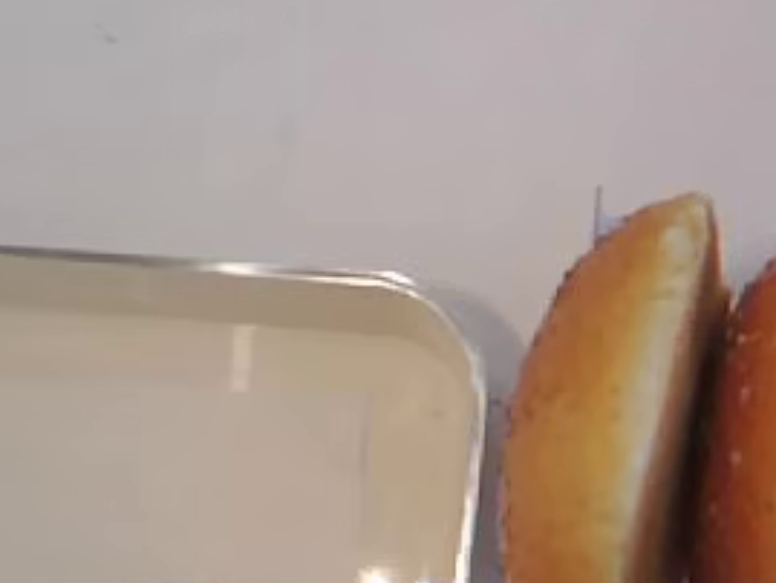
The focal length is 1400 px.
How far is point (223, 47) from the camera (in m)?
0.356
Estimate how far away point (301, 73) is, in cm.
35.2
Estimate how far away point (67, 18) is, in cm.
36.4
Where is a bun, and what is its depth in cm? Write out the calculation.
Position in the image: (598, 437)
Opposite edges: (510, 424), (684, 452)
Size in pixels = √((684 − 510)² + (452 − 424)²) = 176 px
True size ≈ 2.9 cm
Distance = focal length × true size ÷ size in pixels = 1400 × 2.9 ÷ 176 = 23.1 cm
